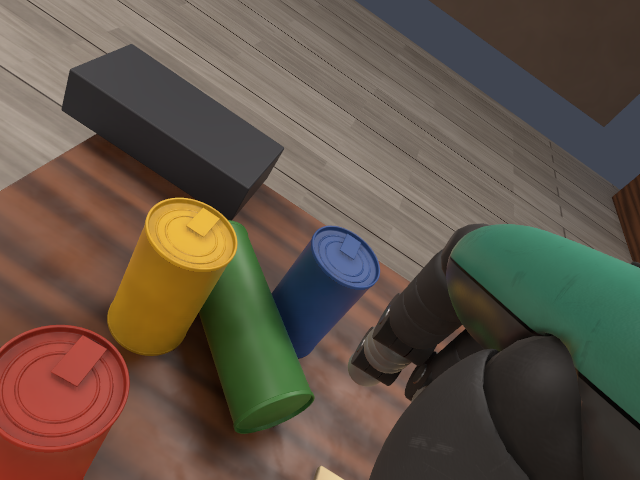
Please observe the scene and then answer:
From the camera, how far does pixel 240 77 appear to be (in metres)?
2.29

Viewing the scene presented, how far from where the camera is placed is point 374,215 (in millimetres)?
2095

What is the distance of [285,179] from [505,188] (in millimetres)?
1573

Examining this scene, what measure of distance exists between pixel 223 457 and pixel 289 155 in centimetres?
178.4

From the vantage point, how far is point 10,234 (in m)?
0.39

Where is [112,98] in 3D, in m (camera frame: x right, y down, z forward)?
(-0.195, -0.133, 0.480)

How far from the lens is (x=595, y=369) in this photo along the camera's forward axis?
0.08 m

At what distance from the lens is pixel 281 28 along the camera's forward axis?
2.88 meters

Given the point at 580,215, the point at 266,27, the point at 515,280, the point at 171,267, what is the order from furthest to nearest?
1. the point at 580,215
2. the point at 266,27
3. the point at 171,267
4. the point at 515,280

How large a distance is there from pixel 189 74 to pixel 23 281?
1.90 meters

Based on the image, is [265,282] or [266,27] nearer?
[265,282]

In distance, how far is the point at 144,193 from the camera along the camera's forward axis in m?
0.49

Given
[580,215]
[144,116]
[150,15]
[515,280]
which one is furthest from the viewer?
[580,215]

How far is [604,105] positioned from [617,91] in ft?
0.56

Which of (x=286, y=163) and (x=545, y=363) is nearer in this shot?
(x=545, y=363)

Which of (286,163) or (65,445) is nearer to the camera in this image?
(65,445)

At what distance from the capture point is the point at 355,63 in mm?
3082

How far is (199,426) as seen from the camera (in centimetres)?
36.8

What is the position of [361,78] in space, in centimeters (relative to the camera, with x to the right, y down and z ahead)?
(24.1, -93.9, 297.5)

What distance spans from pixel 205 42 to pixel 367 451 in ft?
7.46

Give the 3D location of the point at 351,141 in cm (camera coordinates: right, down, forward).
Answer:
(14.9, -46.4, 241.3)

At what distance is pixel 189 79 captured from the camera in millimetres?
2078

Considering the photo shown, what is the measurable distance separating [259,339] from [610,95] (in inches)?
230.07
